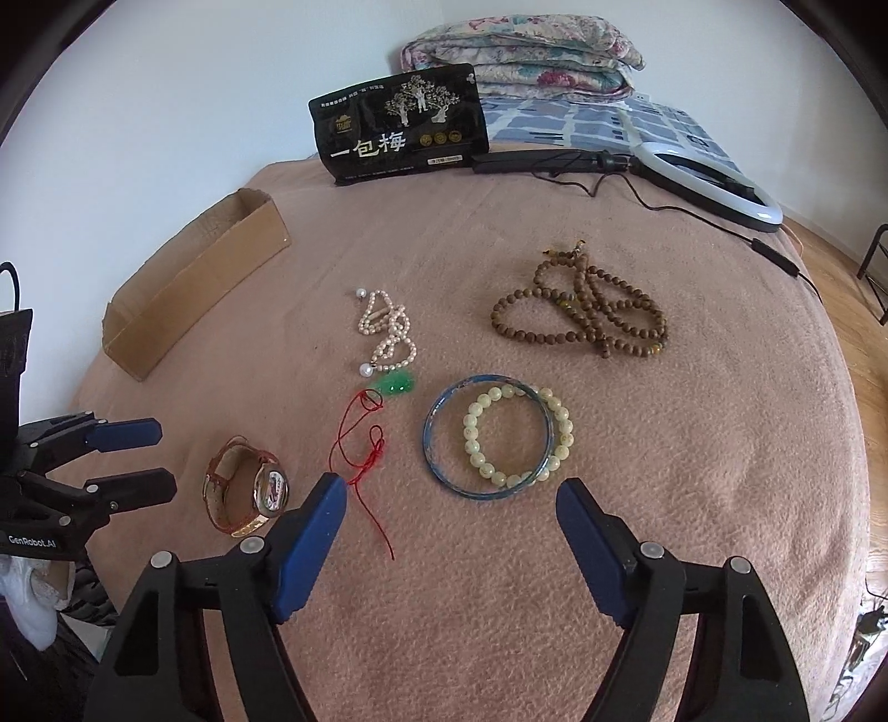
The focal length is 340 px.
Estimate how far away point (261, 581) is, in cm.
6.1
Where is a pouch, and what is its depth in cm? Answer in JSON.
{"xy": [400, 122], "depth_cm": 35.4}
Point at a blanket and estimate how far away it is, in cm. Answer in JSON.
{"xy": [693, 500], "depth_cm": 14.0}
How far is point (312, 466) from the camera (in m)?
0.188
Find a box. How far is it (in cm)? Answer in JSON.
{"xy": [194, 283], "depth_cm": 27.2}
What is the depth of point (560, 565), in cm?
13.9
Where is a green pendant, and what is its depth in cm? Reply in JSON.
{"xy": [395, 384], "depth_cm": 21.0}
